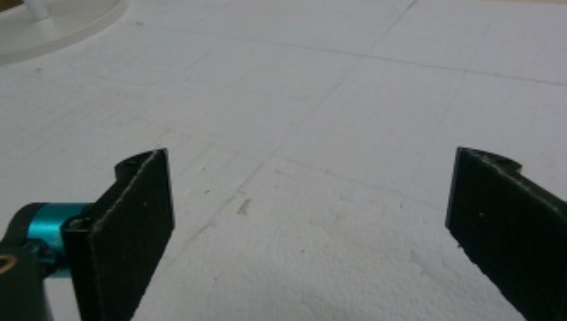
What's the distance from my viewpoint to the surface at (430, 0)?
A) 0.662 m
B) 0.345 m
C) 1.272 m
B) 0.345 m
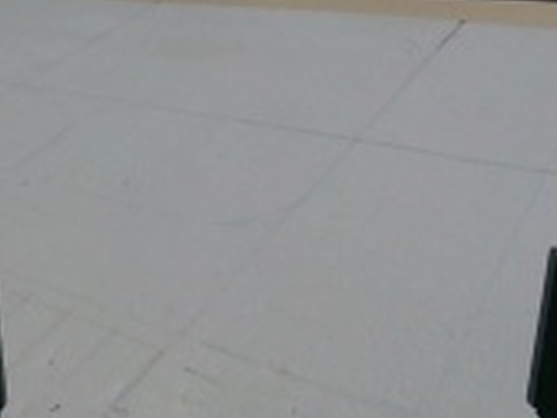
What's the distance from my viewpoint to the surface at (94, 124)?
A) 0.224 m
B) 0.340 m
B) 0.340 m
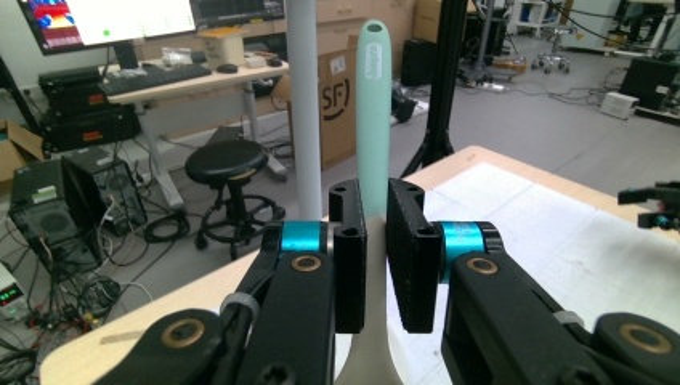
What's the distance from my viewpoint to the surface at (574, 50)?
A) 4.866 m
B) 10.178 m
A) 4.866 m
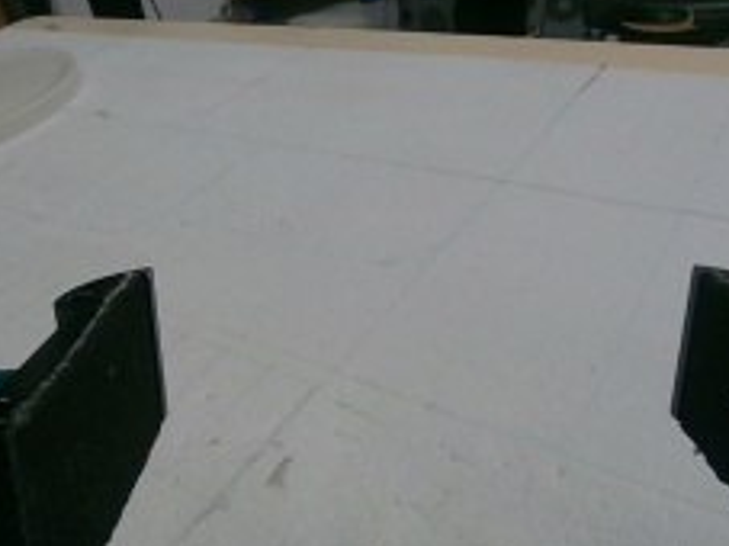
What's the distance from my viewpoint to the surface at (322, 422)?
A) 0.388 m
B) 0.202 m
B) 0.202 m
